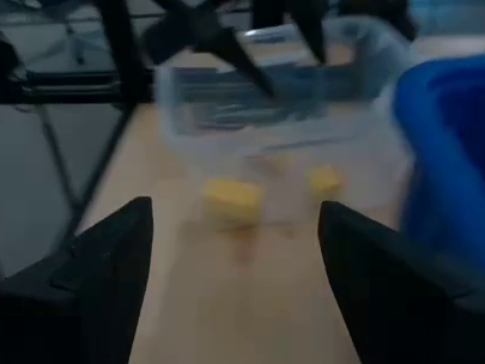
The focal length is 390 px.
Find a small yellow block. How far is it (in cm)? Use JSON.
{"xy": [232, 196], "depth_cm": 42.5}
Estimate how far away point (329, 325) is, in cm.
34.1
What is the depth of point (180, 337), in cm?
35.0
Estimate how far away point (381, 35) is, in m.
0.423
